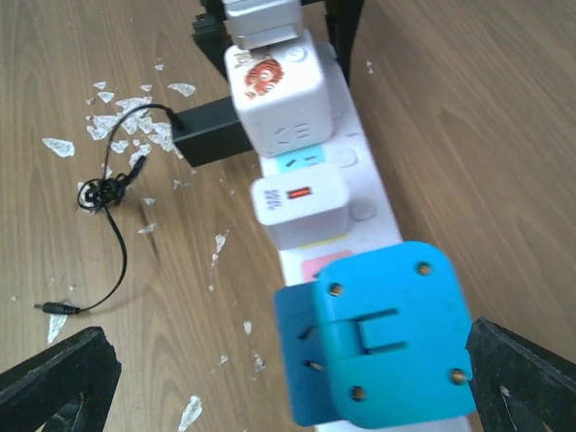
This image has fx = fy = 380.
So how far away from us is the small white charger at (300, 208) in this picture, in inches? Leave out the unit. Answer: 8.0
Is it the black adapter or point (38, 150) that's closer to the camera? Answer: black adapter
Quick one: depth of the white cube plug at (280, 92), in inches? Leave out the unit. Answer: 8.9
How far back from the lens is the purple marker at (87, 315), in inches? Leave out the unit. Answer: No purple marker in view.
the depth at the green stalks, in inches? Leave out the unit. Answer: Not in view.
